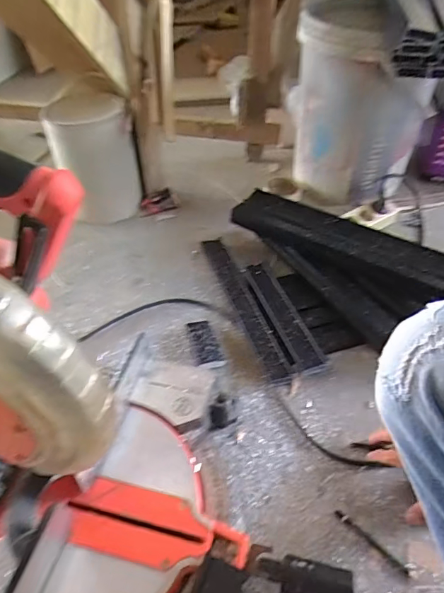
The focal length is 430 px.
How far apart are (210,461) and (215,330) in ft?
0.84

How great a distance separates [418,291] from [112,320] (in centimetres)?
53.7

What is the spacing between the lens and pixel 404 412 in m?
0.32

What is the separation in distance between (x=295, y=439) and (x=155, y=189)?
670 millimetres

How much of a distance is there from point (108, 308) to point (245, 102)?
0.59 m

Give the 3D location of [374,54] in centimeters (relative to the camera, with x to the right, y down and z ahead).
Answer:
(27.1, -42.9, 76.9)

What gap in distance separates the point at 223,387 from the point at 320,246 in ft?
1.04

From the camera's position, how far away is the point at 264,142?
44.33 inches

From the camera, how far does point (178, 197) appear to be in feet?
3.43

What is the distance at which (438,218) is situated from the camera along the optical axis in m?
0.97

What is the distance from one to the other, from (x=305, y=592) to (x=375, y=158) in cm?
81.8

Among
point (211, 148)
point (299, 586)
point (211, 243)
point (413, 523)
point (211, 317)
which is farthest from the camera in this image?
point (211, 148)

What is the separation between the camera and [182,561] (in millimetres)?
450

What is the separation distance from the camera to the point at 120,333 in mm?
766

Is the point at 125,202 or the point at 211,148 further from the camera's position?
the point at 211,148

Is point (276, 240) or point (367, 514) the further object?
point (276, 240)

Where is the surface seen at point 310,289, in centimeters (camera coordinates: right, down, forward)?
(16.2, -1.4, 79.0)

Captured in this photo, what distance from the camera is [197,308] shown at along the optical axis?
2.642ft

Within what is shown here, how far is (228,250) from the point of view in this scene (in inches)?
36.26

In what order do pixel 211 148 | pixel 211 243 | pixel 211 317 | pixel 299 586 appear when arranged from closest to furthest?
pixel 299 586 → pixel 211 317 → pixel 211 243 → pixel 211 148

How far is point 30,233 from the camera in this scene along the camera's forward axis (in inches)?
12.19

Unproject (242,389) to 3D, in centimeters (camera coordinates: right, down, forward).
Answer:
(3.3, 14.6, 68.2)

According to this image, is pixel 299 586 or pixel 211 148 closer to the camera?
pixel 299 586
